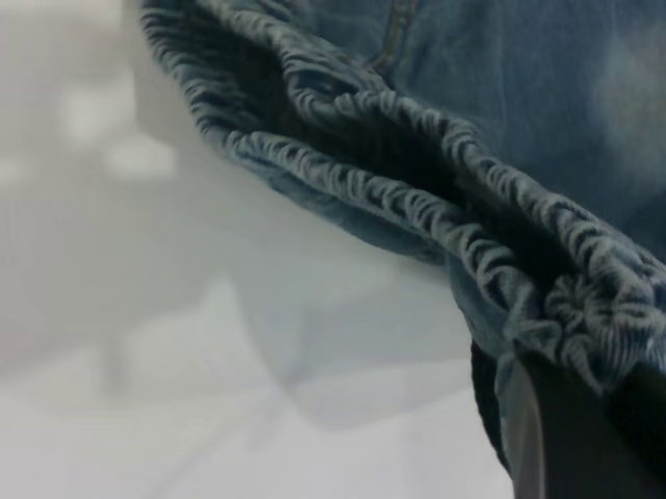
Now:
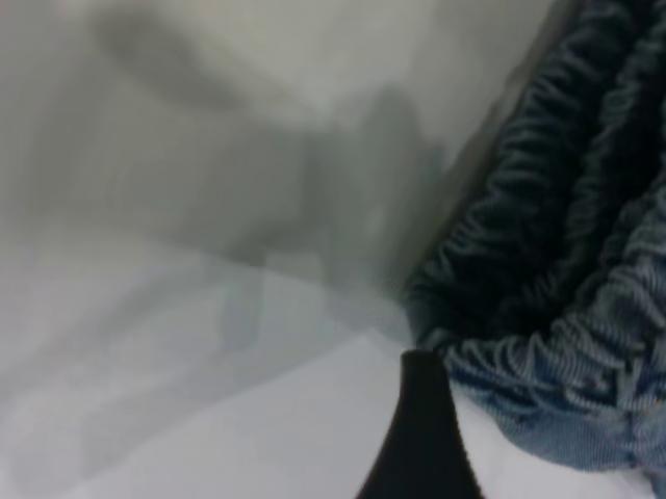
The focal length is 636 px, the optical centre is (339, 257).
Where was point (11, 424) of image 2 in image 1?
out of view
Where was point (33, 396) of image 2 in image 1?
out of view
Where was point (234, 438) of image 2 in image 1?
out of view
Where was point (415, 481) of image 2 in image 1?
on the gripper
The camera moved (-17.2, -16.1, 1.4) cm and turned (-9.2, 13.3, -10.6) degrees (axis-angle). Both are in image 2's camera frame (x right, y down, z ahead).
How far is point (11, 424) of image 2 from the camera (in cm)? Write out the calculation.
Same point in image 1: out of view, so can't triangulate
Estimated depth ≈ 10.7 cm
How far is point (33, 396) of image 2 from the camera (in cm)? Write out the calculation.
Same point in image 1: out of view, so can't triangulate
Estimated depth ≈ 10.8 cm
